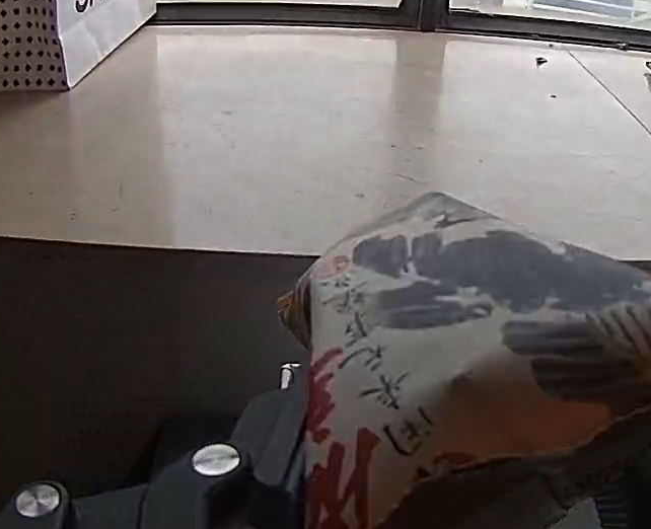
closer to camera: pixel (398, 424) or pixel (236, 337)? pixel (398, 424)
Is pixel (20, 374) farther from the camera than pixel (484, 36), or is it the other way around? pixel (484, 36)
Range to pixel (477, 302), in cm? 9.1
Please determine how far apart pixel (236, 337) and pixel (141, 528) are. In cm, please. 29.3
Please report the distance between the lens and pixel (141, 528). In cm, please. 7.3
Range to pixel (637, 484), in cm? 7.6
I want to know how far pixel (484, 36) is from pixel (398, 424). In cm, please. 77.0
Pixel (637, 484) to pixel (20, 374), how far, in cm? 42.0
